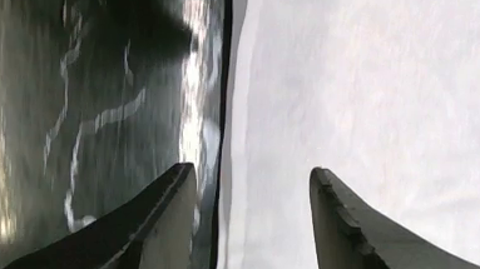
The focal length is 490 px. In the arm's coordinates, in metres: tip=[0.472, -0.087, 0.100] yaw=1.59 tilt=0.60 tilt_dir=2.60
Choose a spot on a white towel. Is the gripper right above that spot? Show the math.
White towel: pixel (448, 46)
Going straight down, the gripper lands at: (190, 92)
Offset right in the picture ≈ 0.137 m
Offset up in the picture ≈ 0.013 m
Picture right, in the arm's axes = (cos(yaw), sin(yaw)) = (cos(1.59), sin(1.59)) = (-0.019, 1.000)
Picture up, in the arm's axes = (-sin(yaw), cos(yaw)) = (-1.000, -0.019)
Move = offset right × picture right + offset up × picture up = 0.137 × (-0.019, 1.000) + 0.013 × (-1.000, -0.019) = (-0.016, 0.137) m
Target = tip + move = (0.472, -0.087) + (-0.016, 0.137) = (0.456, 0.050) m
Length of the move = √((-0.016)² + 0.137²) = 0.138 m
Lined up (within 0.02 m)? 0.138 ≥ 0.02, so no
